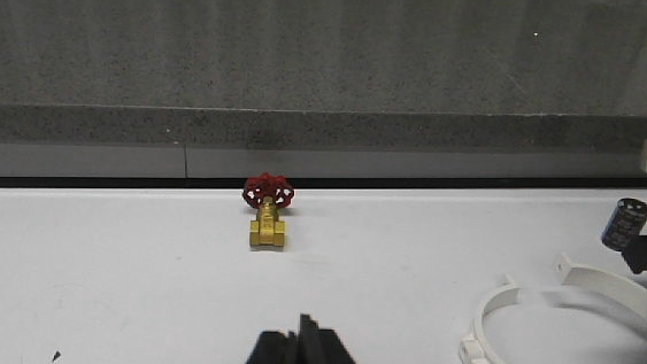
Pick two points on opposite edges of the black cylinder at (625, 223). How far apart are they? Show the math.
Real span ≈ 5.2 cm
Edges: (613, 249), (638, 200)
Span in the image = √((638 - 613)² + (249 - 200)²) = 55 px
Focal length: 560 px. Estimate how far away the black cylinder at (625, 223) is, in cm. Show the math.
Distance = focal length · real span / span in the image = 560 · 5.2 / 55 = 52.9 cm
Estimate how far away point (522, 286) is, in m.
0.52
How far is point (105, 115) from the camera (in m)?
0.56
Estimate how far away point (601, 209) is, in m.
0.61
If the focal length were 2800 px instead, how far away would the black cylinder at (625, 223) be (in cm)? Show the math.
Distance = focal length · real span / span in the image = 2800 · 5.2 / 55 = 264.7 cm
